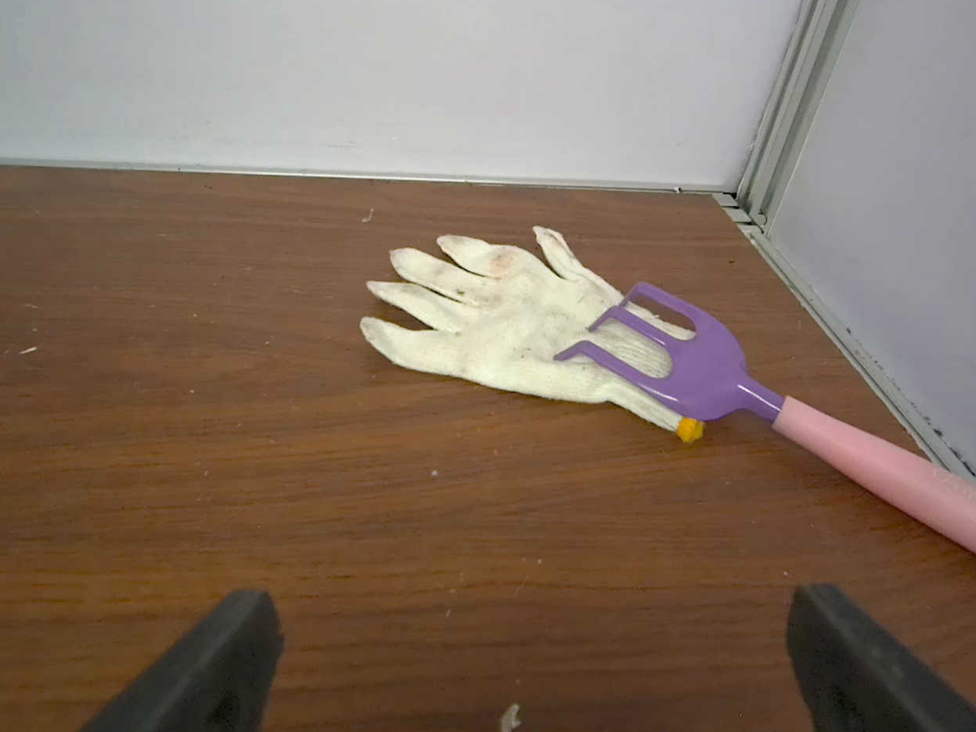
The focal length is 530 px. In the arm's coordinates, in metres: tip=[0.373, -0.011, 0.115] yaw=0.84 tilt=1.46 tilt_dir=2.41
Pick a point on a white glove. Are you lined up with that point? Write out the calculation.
White glove: pixel (500, 315)
Spot straight below the gripper: below the image
Offset right in the image ~ -0.002 m
Offset up in the image ~ 0.208 m
Image right, in the arm's axes = (cos(yaw), sin(yaw)) = (cos(0.84), sin(0.84)) = (0.667, 0.745)
Image up, in the arm's axes = (-sin(yaw), cos(yaw)) = (-0.745, 0.667)
Move = offset right * image right + offset up * image up = -0.002 * (0.667, 0.745) + 0.208 * (-0.745, 0.667) = (-0.156, 0.137) m
New position = tip + move = (0.373, -0.011) + (-0.156, 0.137) = (0.217, 0.126) m
Length of the move = sqrt((-0.156)**2 + 0.137**2) = 0.208 m
Lined up (within 0.02 m)? 0.208 >= 0.02, so no
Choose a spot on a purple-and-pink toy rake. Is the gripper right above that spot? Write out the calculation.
Purple-and-pink toy rake: pixel (719, 382)
Spot straight below the gripper: below the image
Offset right in the image ~ 0.113 m
Offset up in the image ~ 0.156 m
Image right, in the arm's axes = (cos(yaw), sin(yaw)) = (cos(0.84), sin(0.84)) = (0.667, 0.745)
Image up, in the arm's axes = (-sin(yaw), cos(yaw)) = (-0.745, 0.667)
Move = offset right * image right + offset up * image up = 0.113 * (0.667, 0.745) + 0.156 * (-0.745, 0.667) = (-0.041, 0.188) m
New position = tip + move = (0.373, -0.011) + (-0.041, 0.188) = (0.332, 0.177) m
Length of the move = sqrt((-0.041)**2 + 0.188**2) = 0.192 m
Lined up (within 0.02 m)? 0.192 >= 0.02, so no
